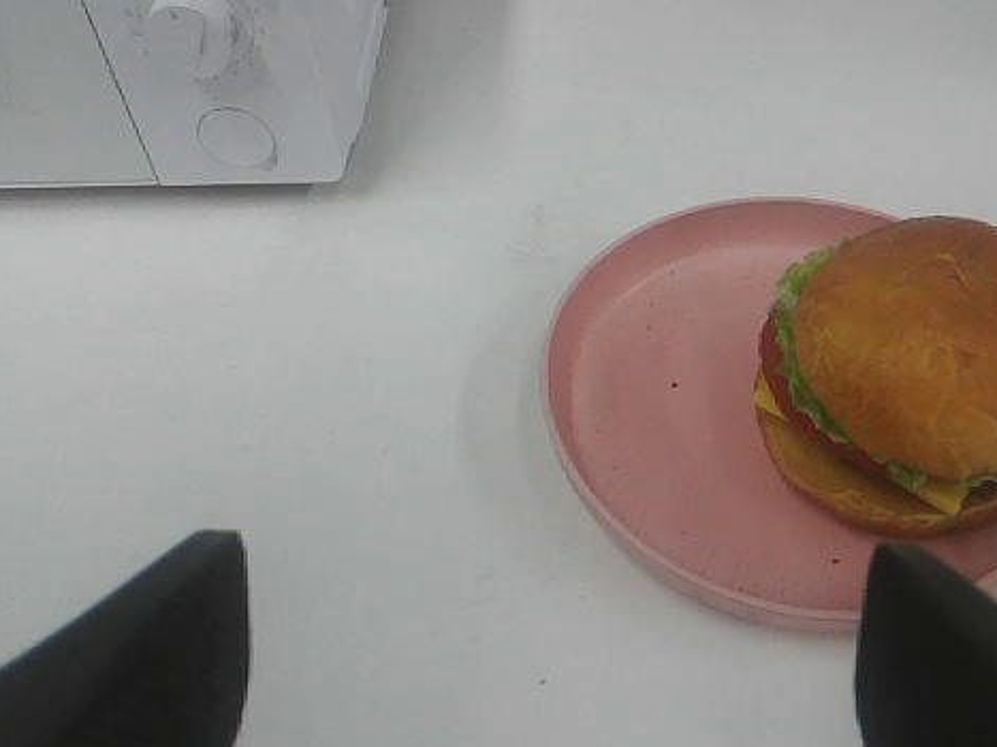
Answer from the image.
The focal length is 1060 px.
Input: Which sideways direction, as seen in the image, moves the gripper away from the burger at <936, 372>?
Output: Left.
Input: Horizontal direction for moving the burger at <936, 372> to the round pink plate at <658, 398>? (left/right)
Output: Left.
